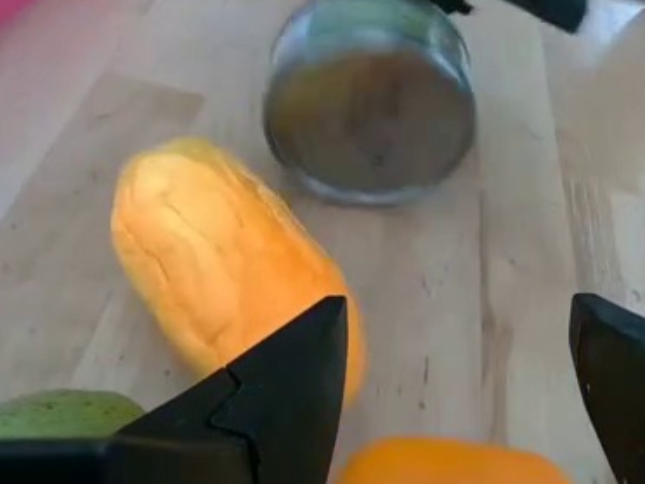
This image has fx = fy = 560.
**Question:** Estimate the left/right move needed to align the gripper with the yellow-orange fruit near (222, 273). In centimetres, please.
**Answer:** Roughly 6.3 centimetres left.

**Question:** After a 10 centimetres push forward along its pointing axis, is the end effector still shy of the yellow-orange fruit near (222, 273)? Return a boolean.
**Answer:** false

